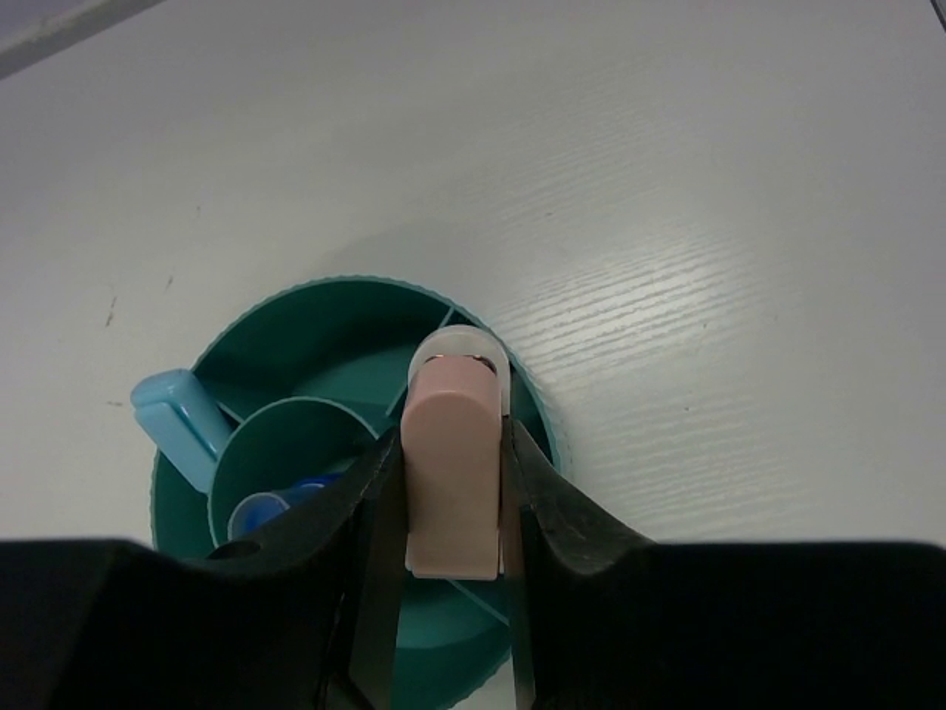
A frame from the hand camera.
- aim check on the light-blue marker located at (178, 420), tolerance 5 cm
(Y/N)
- N
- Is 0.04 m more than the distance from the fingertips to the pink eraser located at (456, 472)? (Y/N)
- Y
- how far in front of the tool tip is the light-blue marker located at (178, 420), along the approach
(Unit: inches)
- 1.1 in
